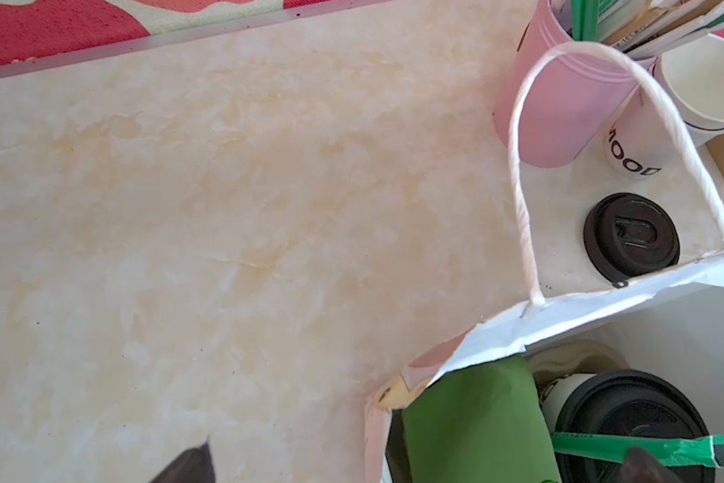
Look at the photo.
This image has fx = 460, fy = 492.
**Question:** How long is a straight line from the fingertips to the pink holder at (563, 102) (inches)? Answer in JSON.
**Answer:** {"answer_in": 14.0}

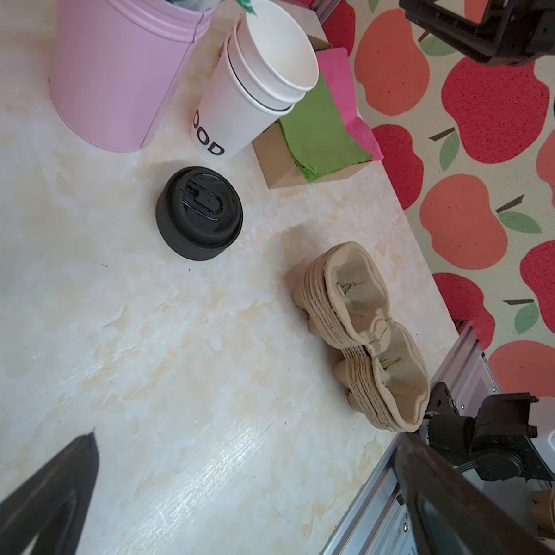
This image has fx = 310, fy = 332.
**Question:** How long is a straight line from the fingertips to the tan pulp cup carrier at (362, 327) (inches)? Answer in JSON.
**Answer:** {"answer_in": 12.0}

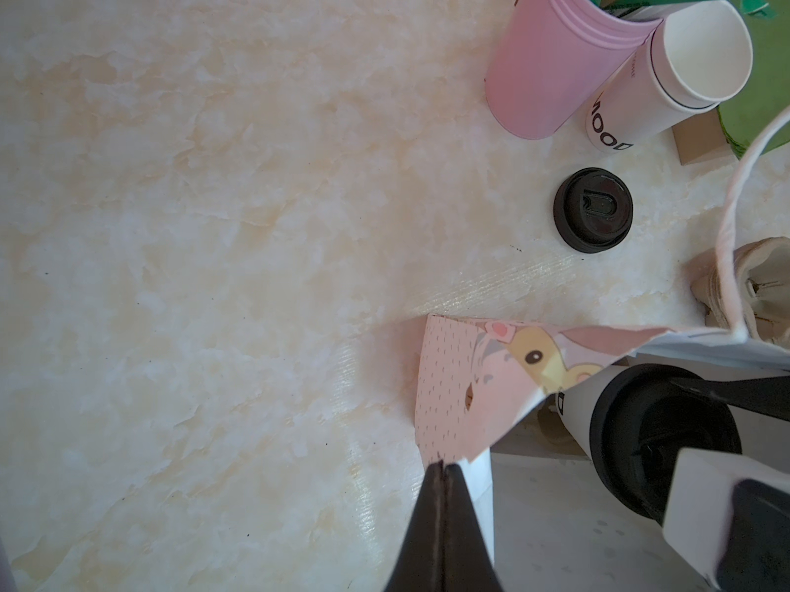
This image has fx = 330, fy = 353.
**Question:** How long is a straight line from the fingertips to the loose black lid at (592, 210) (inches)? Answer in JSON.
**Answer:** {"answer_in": 13.4}

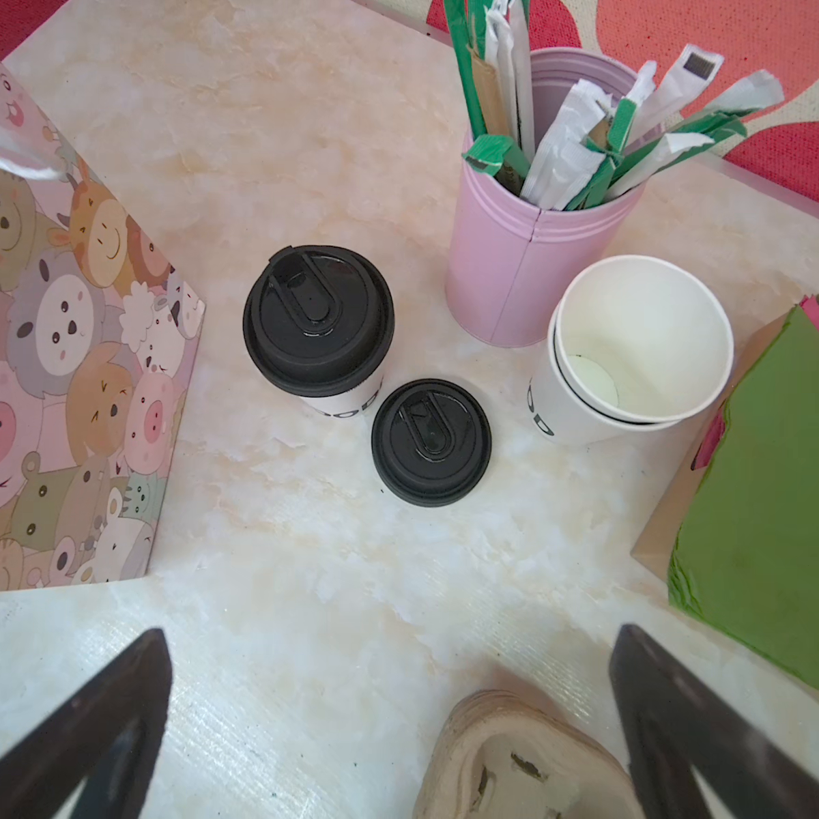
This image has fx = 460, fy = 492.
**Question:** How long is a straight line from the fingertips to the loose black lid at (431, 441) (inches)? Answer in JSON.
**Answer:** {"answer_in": 9.3}

